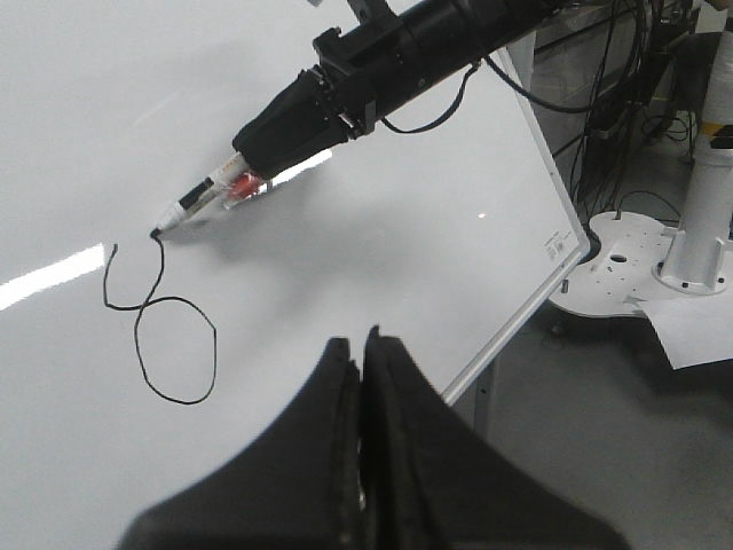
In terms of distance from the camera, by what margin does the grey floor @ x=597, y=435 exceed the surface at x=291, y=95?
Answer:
About 1091 mm
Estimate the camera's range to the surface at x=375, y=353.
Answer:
About 116 mm
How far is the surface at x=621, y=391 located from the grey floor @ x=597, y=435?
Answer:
About 205 mm
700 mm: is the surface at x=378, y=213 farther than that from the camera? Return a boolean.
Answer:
False
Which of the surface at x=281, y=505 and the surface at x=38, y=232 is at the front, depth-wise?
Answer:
The surface at x=281, y=505
